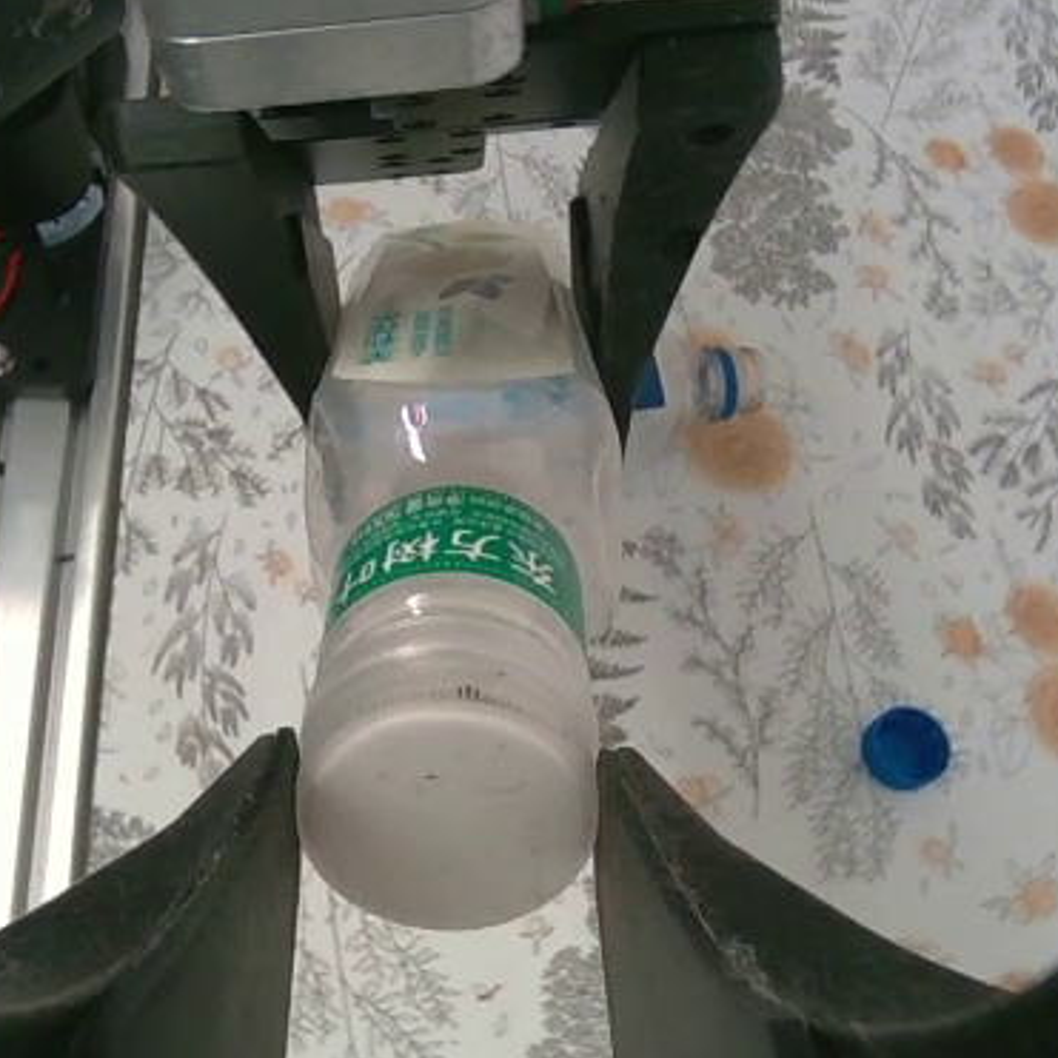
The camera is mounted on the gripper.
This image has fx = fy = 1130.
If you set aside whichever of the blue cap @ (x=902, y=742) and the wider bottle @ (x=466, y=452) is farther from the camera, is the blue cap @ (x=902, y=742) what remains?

no

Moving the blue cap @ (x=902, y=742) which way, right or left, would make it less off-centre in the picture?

left

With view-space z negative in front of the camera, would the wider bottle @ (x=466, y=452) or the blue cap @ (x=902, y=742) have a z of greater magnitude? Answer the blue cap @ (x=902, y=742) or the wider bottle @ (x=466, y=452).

the blue cap

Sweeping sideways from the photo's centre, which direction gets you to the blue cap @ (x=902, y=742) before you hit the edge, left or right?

right

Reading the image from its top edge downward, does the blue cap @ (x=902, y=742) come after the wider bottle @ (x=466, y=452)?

yes

